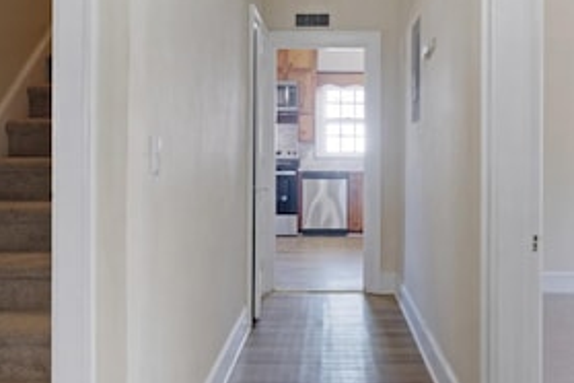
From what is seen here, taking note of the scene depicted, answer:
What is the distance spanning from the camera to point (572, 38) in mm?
4974

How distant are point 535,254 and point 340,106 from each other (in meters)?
7.65

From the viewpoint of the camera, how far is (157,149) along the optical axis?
1963 millimetres

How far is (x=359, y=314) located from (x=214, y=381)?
5.98ft

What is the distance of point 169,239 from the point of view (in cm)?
219

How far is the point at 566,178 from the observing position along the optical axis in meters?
5.09

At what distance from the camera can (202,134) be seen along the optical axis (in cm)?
272

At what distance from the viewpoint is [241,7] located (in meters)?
3.89

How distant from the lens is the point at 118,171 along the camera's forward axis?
1.71m

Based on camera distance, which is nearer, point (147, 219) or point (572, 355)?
point (147, 219)

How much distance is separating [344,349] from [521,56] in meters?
2.33

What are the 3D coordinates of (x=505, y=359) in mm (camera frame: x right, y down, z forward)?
(727, 549, 2121)

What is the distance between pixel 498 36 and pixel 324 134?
753 cm

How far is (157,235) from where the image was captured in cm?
202

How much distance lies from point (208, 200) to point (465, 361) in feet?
4.28

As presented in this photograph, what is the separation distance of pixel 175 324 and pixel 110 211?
0.73m

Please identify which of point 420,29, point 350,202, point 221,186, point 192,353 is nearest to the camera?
point 192,353

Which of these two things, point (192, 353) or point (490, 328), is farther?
point (192, 353)

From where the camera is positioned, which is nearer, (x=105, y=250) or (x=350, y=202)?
(x=105, y=250)

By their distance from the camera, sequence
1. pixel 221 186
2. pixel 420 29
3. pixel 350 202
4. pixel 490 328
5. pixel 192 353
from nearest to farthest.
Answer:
pixel 490 328, pixel 192 353, pixel 221 186, pixel 420 29, pixel 350 202

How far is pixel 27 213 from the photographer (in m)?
2.79

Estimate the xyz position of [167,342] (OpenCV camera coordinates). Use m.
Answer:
(-0.39, 0.49, 2.19)

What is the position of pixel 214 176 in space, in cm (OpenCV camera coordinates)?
(-34, -8, 308)
